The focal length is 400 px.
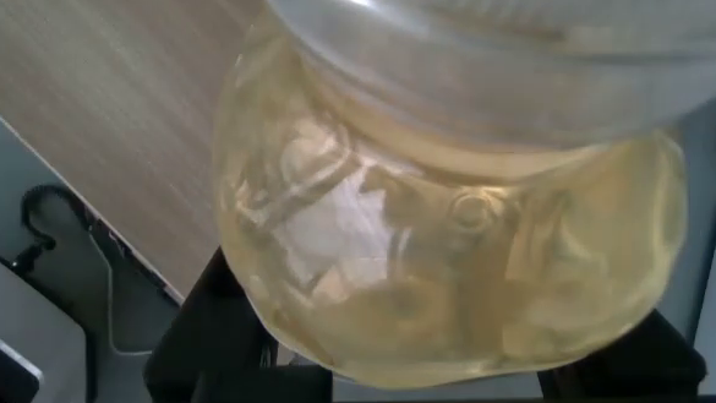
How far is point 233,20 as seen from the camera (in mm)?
484

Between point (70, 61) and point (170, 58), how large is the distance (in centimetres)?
9.3

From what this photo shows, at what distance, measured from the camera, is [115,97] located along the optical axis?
398 millimetres

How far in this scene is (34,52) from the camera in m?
0.382

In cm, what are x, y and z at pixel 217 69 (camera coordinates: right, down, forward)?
(-16.0, -15.1, 45.4)

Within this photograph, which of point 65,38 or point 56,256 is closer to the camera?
point 65,38

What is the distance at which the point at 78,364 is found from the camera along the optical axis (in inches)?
33.83

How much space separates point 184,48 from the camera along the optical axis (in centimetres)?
44.6

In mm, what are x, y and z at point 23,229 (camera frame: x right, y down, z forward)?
(-756, 64, 904)

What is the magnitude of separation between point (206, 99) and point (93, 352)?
763 mm

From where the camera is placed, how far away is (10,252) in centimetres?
88.3

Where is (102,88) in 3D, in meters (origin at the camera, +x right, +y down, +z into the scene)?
(-0.255, -0.113, 0.397)

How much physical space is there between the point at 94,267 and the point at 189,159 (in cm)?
71.9

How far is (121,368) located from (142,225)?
0.733m

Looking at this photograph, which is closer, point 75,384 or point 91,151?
point 91,151

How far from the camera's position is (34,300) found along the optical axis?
85.9 cm

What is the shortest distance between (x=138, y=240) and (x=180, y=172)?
0.078 m

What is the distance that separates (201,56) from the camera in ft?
1.480

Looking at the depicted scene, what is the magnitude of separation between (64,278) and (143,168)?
72.5 cm

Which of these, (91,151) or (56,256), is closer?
(91,151)

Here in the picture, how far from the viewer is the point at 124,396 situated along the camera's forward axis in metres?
0.892
